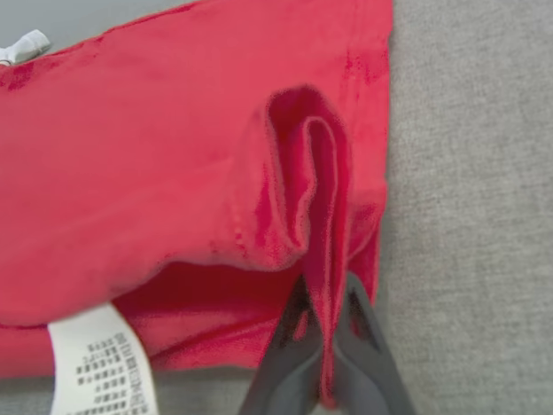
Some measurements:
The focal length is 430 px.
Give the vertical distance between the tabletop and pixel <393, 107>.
Its height is 0.0 centimetres.

